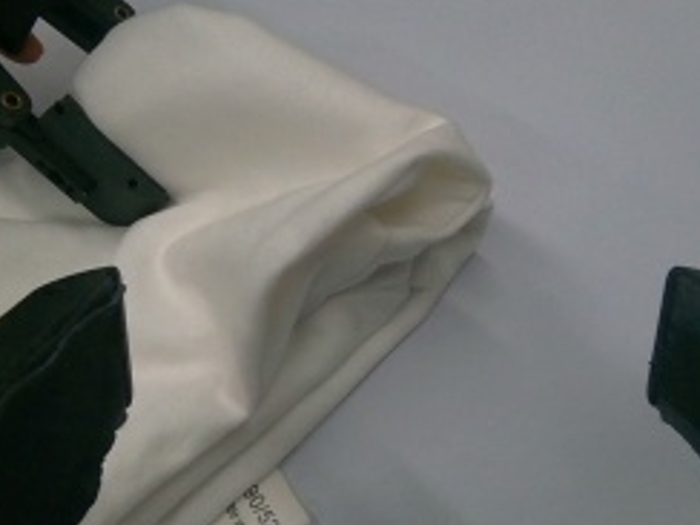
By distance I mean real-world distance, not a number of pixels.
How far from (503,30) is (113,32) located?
13.9 cm

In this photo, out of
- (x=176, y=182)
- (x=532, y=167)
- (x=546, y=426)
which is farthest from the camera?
(x=532, y=167)

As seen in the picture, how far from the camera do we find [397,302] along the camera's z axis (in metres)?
0.171

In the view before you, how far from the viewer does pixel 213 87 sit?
0.164 metres

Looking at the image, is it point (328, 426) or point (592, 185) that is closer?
point (328, 426)

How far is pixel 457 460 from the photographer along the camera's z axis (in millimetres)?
147

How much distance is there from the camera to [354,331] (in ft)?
0.548

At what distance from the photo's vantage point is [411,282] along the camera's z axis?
0.566ft

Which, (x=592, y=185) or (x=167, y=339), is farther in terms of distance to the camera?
(x=592, y=185)

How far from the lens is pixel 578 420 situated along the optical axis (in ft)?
0.494

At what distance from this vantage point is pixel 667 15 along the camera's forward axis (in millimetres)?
229

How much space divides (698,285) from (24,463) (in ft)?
0.283

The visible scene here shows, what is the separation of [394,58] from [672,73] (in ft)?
0.311

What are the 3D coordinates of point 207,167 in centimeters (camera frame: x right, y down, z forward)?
(-3.9, -2.6, 16.9)

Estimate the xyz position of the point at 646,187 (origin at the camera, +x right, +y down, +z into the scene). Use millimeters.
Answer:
(89, -22, 187)

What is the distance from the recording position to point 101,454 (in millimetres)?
81

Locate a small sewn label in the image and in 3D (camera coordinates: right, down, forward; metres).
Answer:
[259,520], at (-0.021, 0.059, 0.141)
